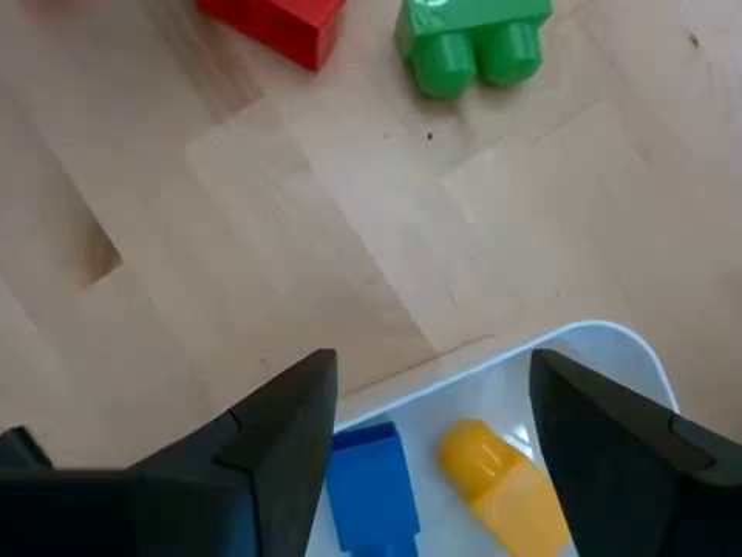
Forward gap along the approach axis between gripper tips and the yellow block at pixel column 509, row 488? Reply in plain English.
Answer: The approach-axis offset between the TCP and the yellow block at pixel column 509, row 488 is 2.7 inches.
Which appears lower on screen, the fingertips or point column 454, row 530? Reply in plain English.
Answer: In the picture, point column 454, row 530 appears lower than the fingertips.
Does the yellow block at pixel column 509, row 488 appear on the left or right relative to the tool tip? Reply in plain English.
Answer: For alignment with the yellow block at pixel column 509, row 488, the direction of travel is right.
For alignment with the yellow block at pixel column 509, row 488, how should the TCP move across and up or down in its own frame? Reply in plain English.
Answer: The in-plane displacement from the gripper axis to the yellow block at pixel column 509, row 488 amounts to 1.6 inches to the right and 3.8 inches down.
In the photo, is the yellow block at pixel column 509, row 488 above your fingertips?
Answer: No.
